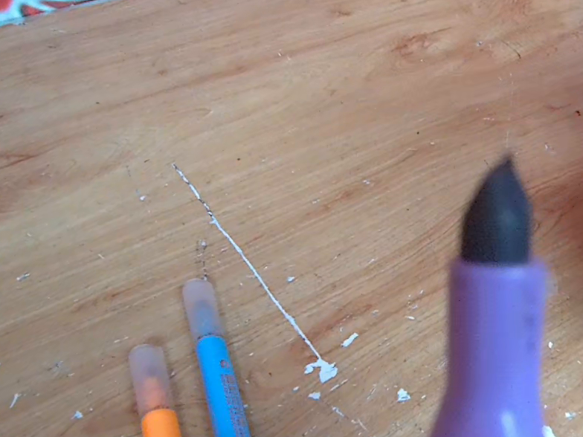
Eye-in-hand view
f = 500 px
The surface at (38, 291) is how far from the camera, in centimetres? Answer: 33.7 cm
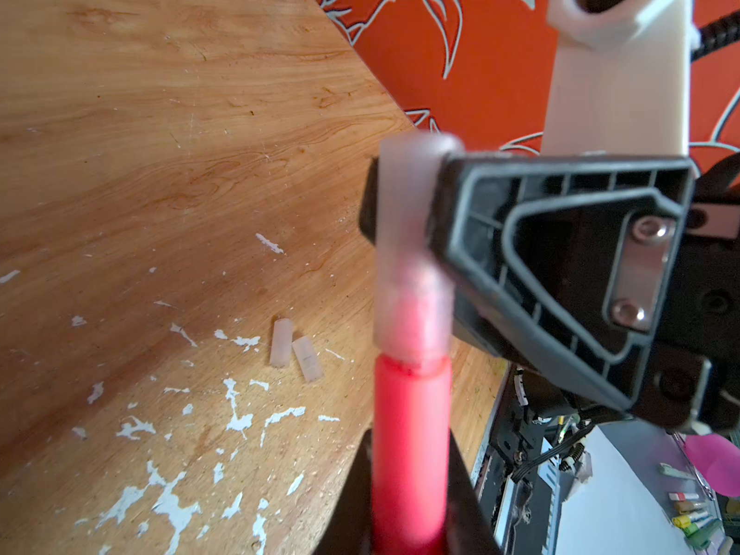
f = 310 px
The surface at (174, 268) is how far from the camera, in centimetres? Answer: 25.8 cm
